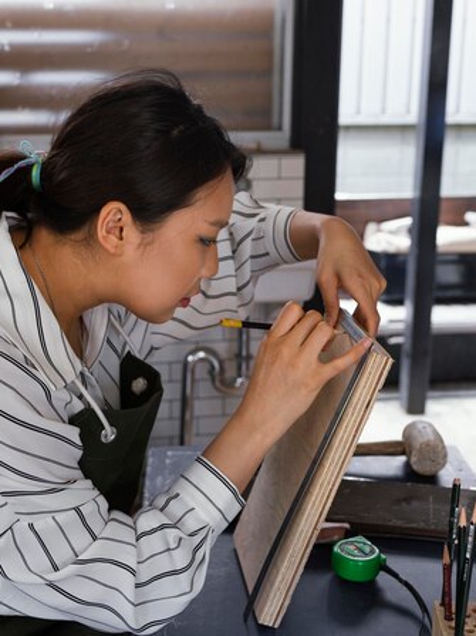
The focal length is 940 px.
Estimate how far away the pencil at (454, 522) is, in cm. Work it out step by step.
Opposite edges: (458, 478), (451, 557)
Actual span across the line of sight ~ 11.4 cm
Apparent span = sqrt((458 - 451)**2 + (557 - 478)**2) = 79 px
Distance from the camera = focal length * actual span / apparent span = 940 * 11.4 / 79 = 135.6 cm
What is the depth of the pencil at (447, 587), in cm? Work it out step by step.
Opposite edges: (445, 544), (447, 620)
Actual span across the line of sight ~ 10.7 cm
Apparent span = sqrt((447 - 445)**2 + (620 - 544)**2) = 76 px
Distance from the camera = focal length * actual span / apparent span = 940 * 10.7 / 76 = 132.3 cm
